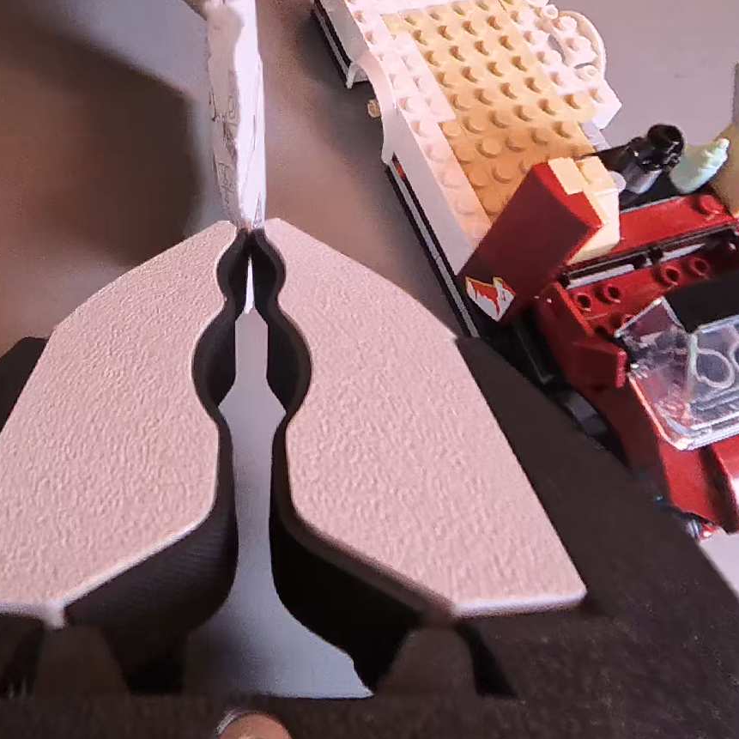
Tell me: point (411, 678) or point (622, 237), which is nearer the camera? Point (411, 678).
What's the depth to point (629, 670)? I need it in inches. 2.7 inches.
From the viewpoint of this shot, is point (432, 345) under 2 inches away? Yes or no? No.
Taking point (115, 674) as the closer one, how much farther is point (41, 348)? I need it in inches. 1.1 inches.
